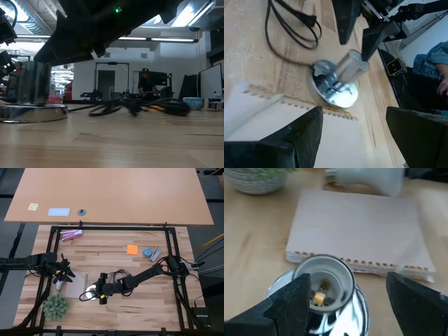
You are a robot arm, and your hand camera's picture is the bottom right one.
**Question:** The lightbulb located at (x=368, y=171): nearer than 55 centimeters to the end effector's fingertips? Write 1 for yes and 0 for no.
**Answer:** 1

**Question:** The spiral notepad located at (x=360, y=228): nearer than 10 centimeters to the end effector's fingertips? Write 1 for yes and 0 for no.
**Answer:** 0

